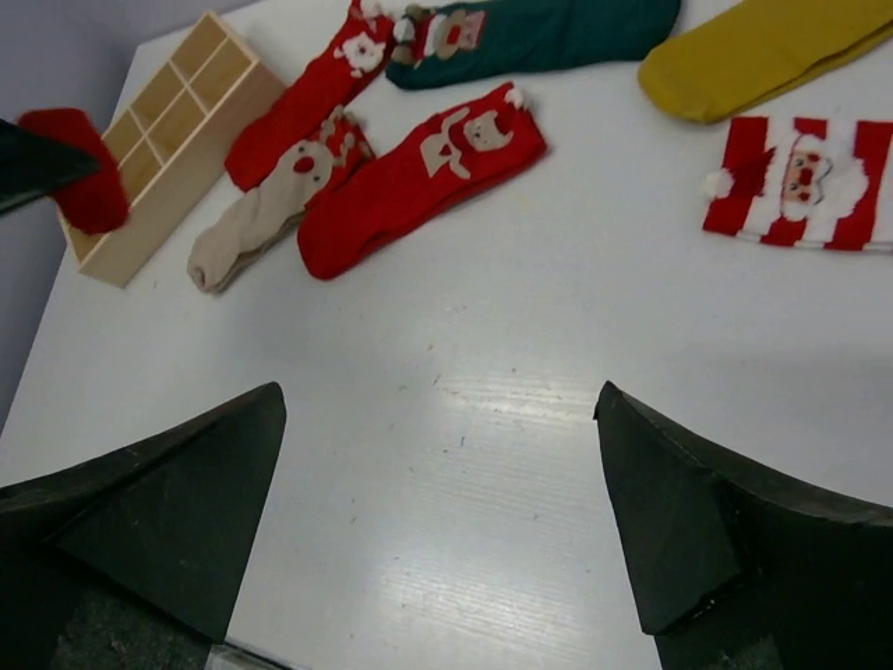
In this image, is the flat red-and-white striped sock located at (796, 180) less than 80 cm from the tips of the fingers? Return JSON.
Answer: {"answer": true}
